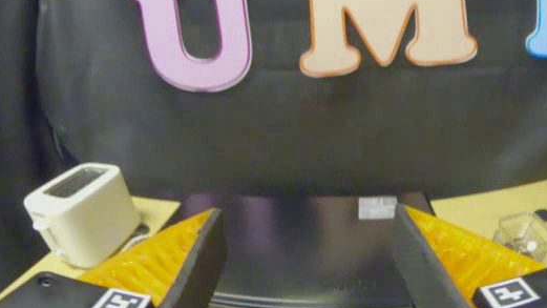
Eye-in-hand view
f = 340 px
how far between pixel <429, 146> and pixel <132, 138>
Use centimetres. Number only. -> 70.9
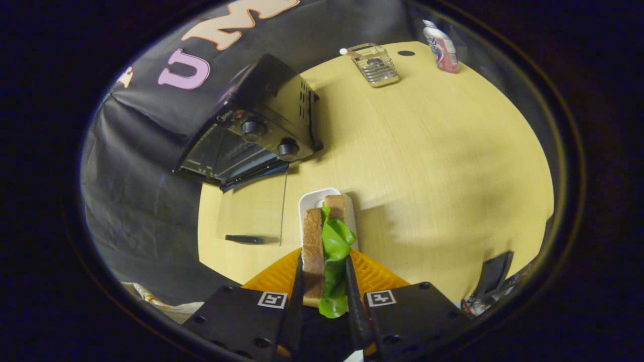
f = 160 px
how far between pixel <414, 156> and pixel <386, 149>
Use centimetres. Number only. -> 4.9
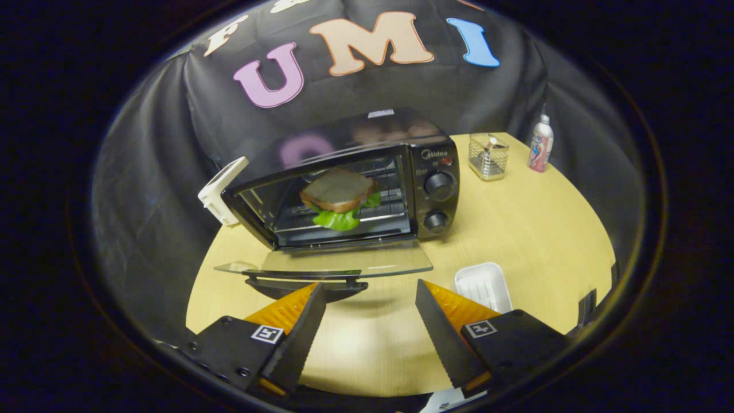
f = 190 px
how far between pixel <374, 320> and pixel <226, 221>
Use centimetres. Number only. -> 54.1
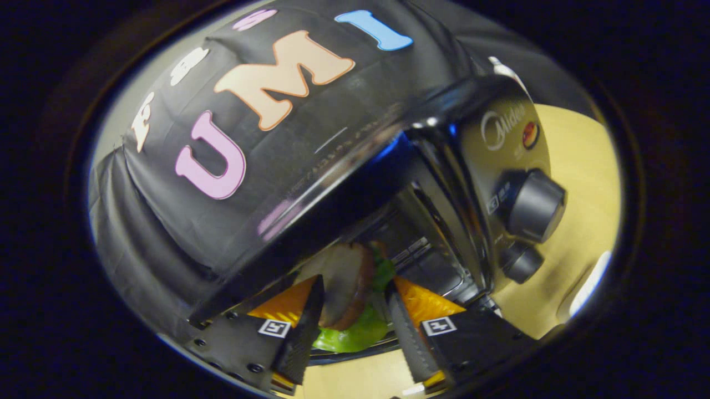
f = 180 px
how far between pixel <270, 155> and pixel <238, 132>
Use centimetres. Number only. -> 14.5
